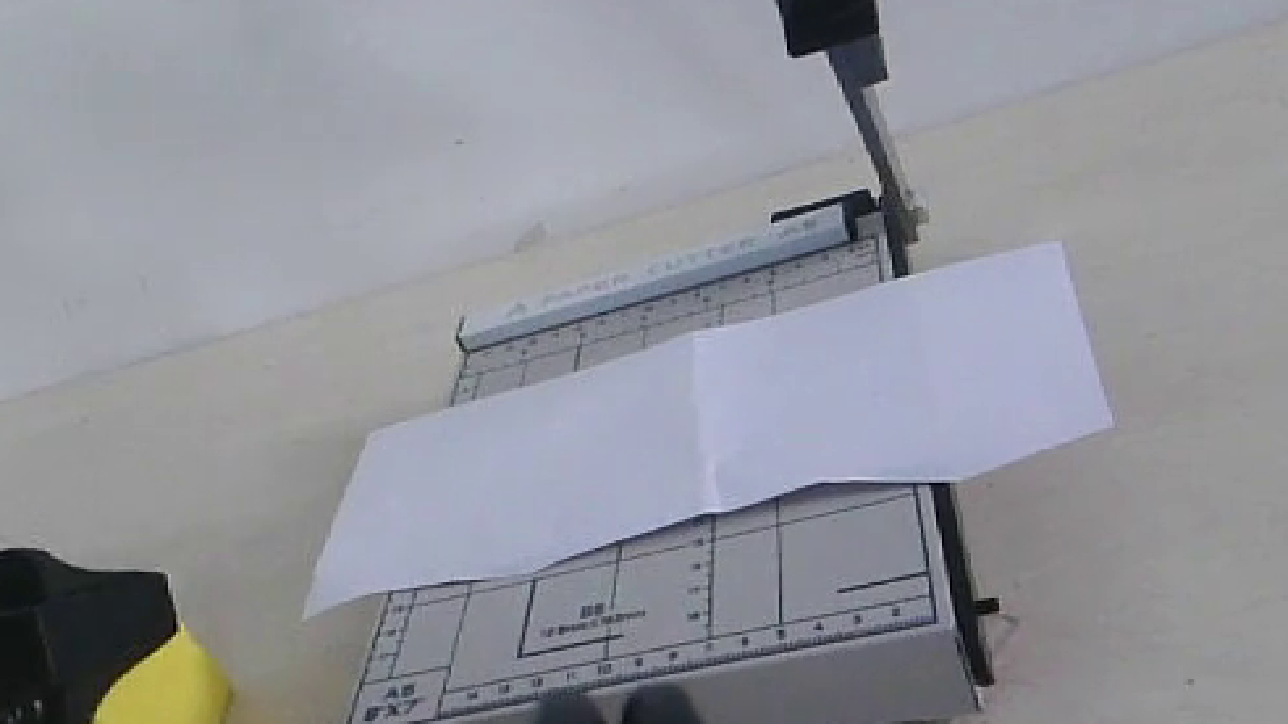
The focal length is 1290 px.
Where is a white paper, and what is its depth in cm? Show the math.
Position in the image: (945, 373)
Edges: (328, 536), (1087, 338)
Apparent span = sqrt((1087 - 328)^2 + (536 - 338)^2) = 784 px
Actual span: about 26.1 cm
Distance = focal length * actual span / apparent span = 1290 * 26.1 / 784 = 42.9 cm
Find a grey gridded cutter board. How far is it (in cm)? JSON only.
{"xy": [801, 609], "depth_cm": 34.0}
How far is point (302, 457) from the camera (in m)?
0.593
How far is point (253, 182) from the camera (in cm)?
67.5
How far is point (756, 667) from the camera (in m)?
0.332
